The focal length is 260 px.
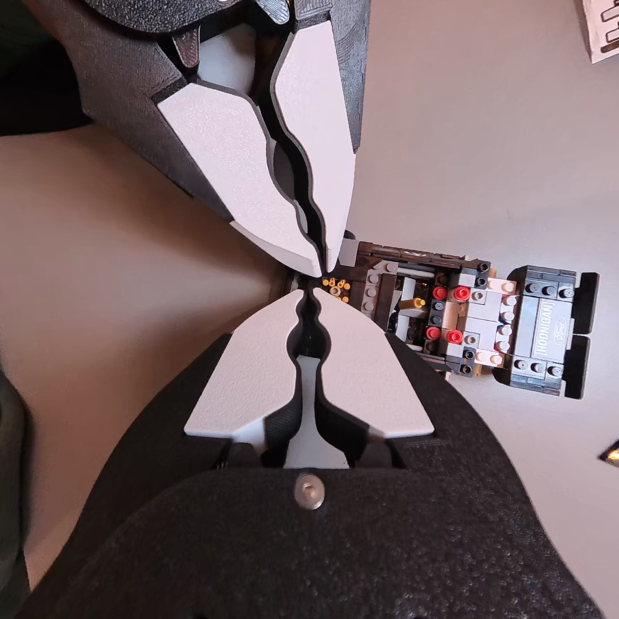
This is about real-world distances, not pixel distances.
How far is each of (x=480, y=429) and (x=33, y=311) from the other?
0.281 meters

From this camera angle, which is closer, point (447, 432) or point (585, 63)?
point (447, 432)

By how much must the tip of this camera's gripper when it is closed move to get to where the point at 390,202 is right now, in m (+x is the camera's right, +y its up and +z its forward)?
(0.054, 0.063, 0.030)

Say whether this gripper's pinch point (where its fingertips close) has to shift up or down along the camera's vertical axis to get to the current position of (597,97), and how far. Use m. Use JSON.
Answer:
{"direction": "up", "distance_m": 0.127}

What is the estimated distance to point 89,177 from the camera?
19.5 centimetres

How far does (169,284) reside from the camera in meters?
0.185

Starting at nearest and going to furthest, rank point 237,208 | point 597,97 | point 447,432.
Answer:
point 447,432 < point 237,208 < point 597,97

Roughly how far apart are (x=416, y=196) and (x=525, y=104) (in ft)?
0.298

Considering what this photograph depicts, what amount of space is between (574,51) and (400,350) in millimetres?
243

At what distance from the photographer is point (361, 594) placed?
38mm

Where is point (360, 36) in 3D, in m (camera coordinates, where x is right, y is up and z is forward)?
(0.018, 0.094, 0.090)

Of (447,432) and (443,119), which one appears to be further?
(443,119)

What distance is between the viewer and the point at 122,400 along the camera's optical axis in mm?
184

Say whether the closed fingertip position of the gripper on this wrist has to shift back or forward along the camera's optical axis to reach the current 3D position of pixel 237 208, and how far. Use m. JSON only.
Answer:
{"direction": "back", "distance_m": 0.043}

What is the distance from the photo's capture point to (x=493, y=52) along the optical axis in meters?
0.173

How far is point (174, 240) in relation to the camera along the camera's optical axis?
0.186 meters

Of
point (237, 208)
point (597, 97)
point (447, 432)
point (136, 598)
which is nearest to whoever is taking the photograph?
point (136, 598)

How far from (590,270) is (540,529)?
185 mm

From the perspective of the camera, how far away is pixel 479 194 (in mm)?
169

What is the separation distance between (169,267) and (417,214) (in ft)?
0.576

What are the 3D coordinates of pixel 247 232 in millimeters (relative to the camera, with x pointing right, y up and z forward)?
(-26, 32, 109)

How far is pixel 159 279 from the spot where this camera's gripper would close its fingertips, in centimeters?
11.6

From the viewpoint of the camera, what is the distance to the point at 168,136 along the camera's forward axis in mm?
83

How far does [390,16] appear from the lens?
7.11 inches

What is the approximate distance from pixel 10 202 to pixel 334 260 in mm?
257

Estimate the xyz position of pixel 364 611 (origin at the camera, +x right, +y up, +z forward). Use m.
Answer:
(0.008, -0.043, 0.037)
